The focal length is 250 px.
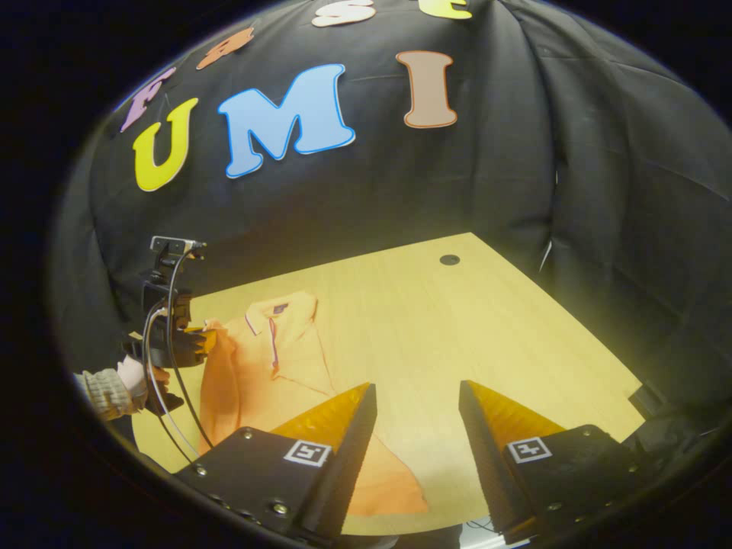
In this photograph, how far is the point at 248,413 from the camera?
29.3 cm

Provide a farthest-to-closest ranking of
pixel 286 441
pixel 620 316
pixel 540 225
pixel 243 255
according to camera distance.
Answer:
pixel 243 255
pixel 540 225
pixel 620 316
pixel 286 441

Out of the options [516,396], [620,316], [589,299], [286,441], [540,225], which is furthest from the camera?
[540,225]

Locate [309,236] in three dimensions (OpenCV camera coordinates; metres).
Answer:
(-0.158, -0.117, 0.660)

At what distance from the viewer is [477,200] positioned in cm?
62.4

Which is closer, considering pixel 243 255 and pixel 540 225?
pixel 540 225

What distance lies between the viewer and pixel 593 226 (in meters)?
0.37

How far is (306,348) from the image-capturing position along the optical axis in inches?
16.39

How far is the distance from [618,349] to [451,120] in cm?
81.4

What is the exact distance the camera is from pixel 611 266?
0.34 meters

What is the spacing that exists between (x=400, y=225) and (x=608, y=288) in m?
0.59

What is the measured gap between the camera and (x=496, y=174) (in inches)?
21.47

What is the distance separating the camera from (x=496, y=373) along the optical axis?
27.5cm

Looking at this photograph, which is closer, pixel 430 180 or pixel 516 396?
pixel 516 396

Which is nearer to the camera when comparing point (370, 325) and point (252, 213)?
point (370, 325)

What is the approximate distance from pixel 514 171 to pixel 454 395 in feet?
2.03

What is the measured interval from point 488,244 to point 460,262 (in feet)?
0.62

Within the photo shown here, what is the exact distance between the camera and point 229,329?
1.695ft

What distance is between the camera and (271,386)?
343 mm

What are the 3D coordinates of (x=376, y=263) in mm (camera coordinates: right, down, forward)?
(27, -34, 657)

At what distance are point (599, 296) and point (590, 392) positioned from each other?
0.37m

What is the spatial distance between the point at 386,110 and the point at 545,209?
51.6 cm

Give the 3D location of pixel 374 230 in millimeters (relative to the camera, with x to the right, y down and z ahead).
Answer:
(20, -139, 674)
